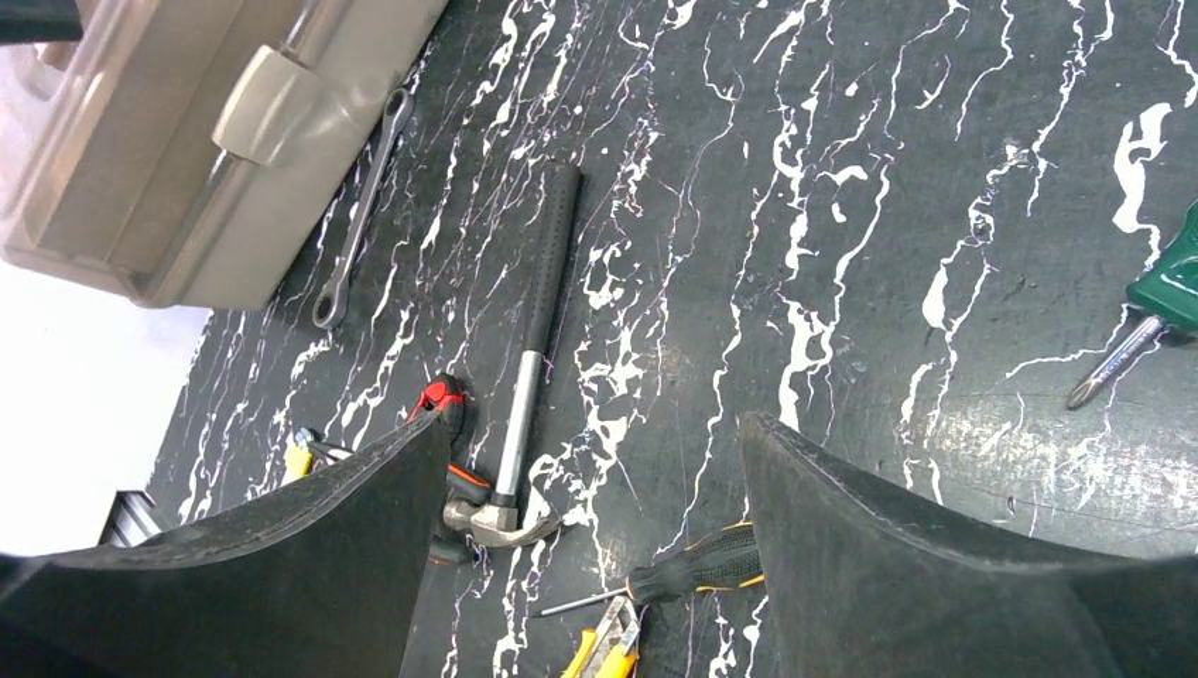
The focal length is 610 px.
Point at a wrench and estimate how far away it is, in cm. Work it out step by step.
Pixel: (397, 112)
Endpoints: (323, 329), (403, 89)
Apparent size = sqrt((403 - 323)**2 + (329 - 89)**2) = 253 px
Physical size ~ 23.4 cm
Distance = focal length * physical size / apparent size = 610 * 23.4 / 253 = 56.4 cm
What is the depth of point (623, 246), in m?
0.373
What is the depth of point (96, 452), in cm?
69.8
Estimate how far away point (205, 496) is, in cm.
61.1
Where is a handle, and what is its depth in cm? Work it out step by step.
Pixel: (562, 175)
Endpoints: (534, 349), (565, 164)
Apparent size = sqrt((565 - 534)**2 + (349 - 164)**2) = 188 px
Physical size ~ 12.4 cm
Distance = focal length * physical size / apparent size = 610 * 12.4 / 188 = 40.2 cm
